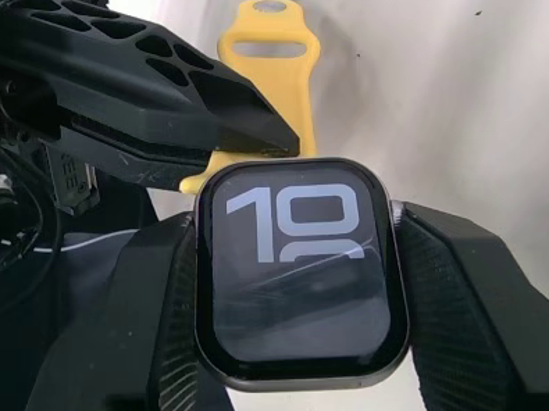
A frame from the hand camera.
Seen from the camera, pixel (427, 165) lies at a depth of 14 centimetres.
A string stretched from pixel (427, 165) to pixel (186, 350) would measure 9 centimetres.
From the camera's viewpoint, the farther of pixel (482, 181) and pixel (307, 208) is pixel (482, 181).
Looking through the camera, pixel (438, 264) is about 8 centimetres away.
